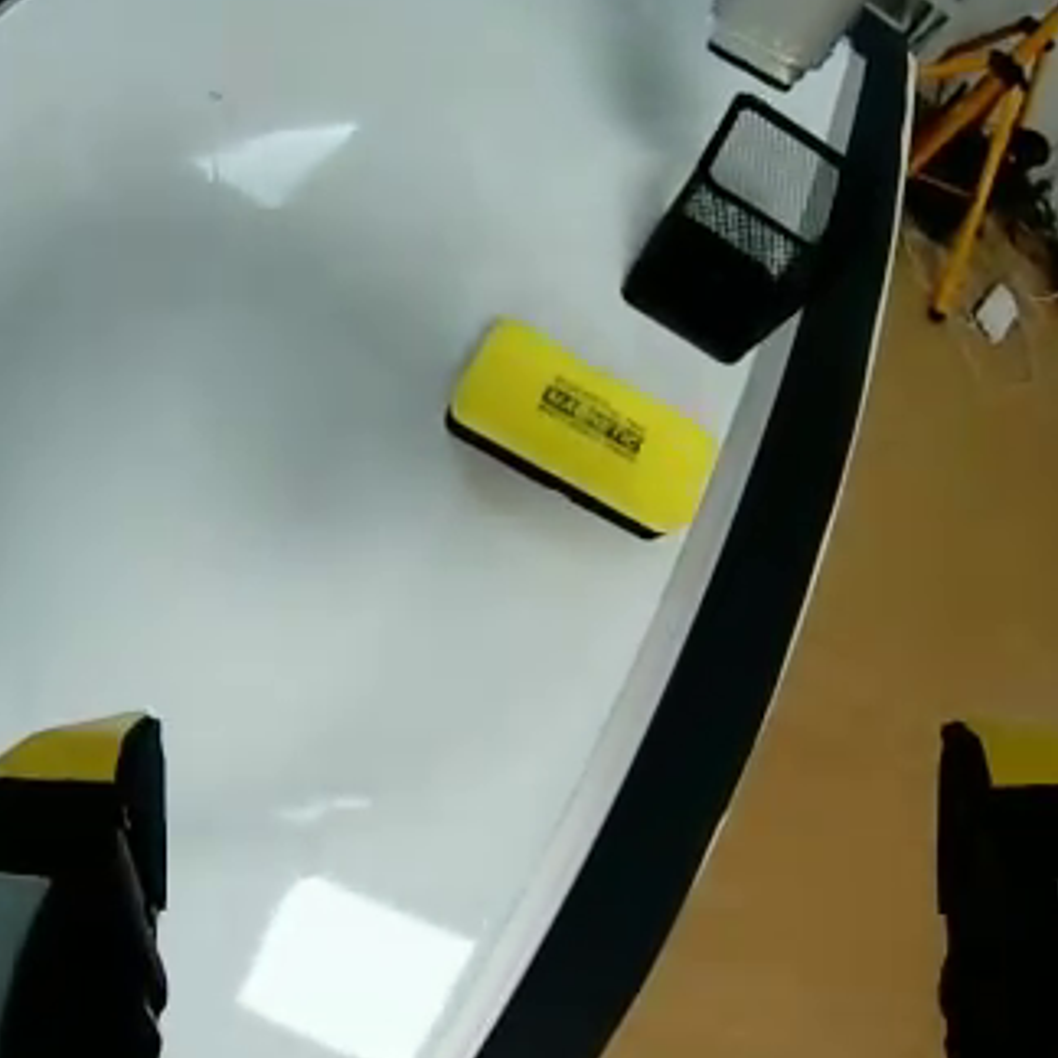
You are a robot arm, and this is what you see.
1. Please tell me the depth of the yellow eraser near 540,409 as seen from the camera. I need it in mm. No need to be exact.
279 mm.
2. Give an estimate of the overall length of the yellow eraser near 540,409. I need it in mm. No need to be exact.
111 mm or so.
